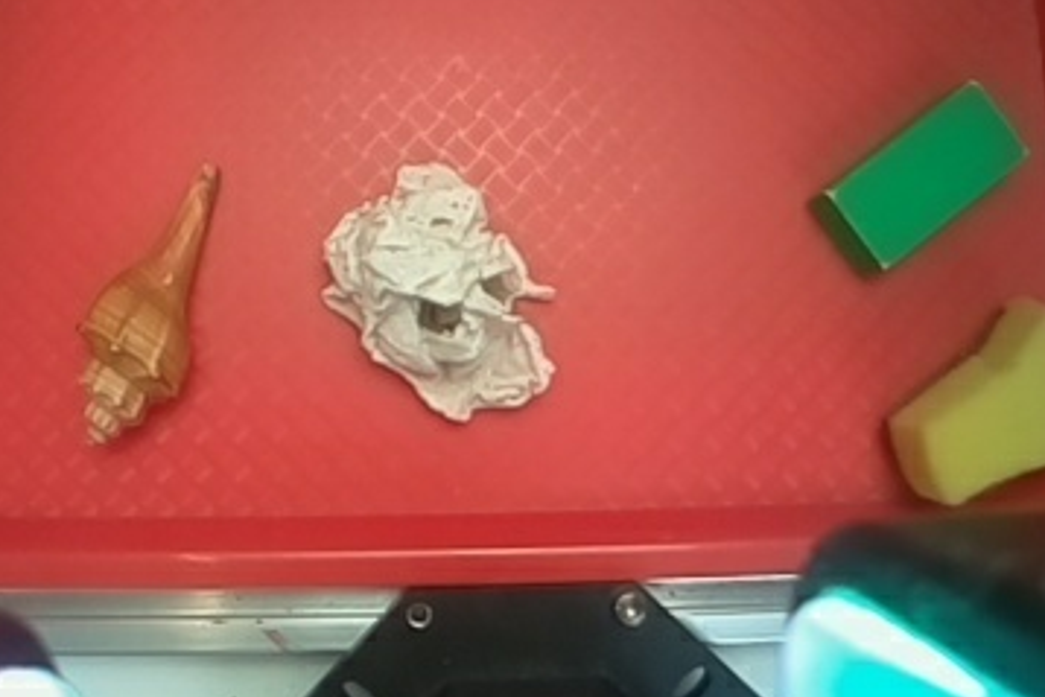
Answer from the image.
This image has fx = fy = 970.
**If the yellow sponge tows the tan spiral seashell behind it, which way is the pair heading in the image, left or right?
(A) left
(B) right**
B

**Hooking the yellow sponge and towing it leftward across the picture would take it which way, toward the centre or away from the centre?
(A) toward the centre
(B) away from the centre**
A

